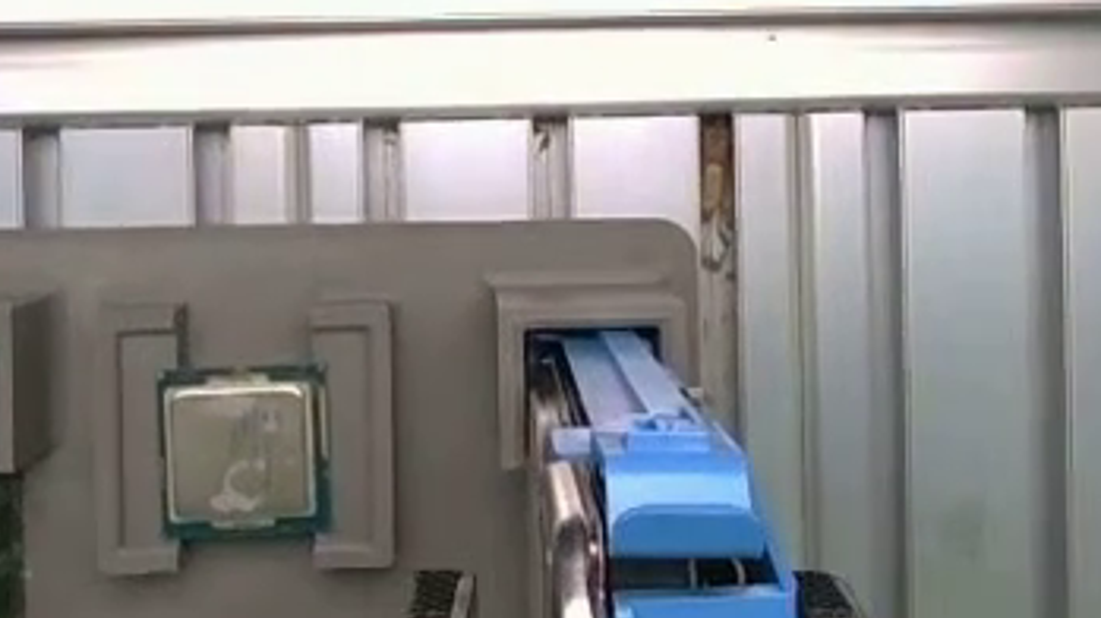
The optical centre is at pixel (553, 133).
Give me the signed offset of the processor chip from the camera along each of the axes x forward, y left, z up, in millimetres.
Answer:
(273, 67, -71)
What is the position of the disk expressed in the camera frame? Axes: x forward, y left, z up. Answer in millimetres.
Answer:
(161, -10, -39)
